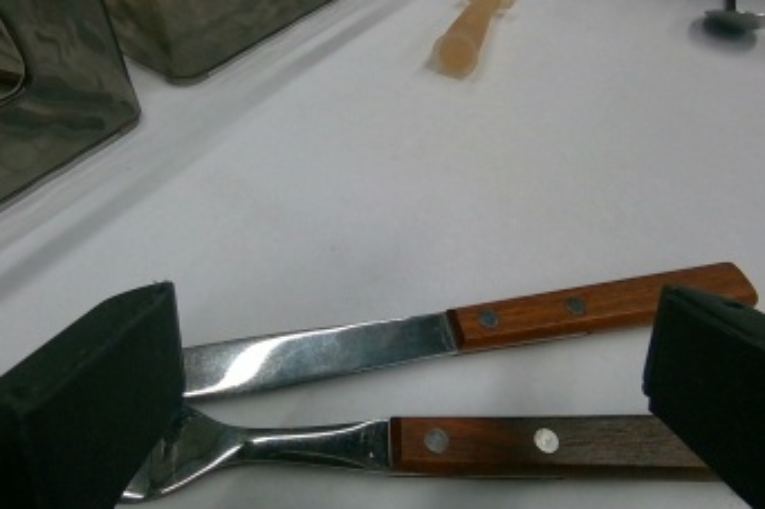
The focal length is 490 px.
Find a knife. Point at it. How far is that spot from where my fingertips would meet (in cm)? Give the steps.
Where the fingertips would meet: pixel (411, 301), depth ≈ 11.4 cm
Knife: pixel (245, 364), depth ≈ 13.2 cm
Ahead = object depth - fingertip depth = 13.2 - 11.4 = 1.8 cm
Right of the fingertips ≈ -4.3 cm
Down from the fingertips ≈ 1.8 cm
Total distance = √(ahead² + right² + down²) = √(1.8² + (-4.3)² + 1.8²) = 5.0 cm
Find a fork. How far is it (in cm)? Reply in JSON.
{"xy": [615, 445], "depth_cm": 11.7}
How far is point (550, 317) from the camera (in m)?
0.14
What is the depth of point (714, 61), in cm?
25.5
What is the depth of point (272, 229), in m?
0.16
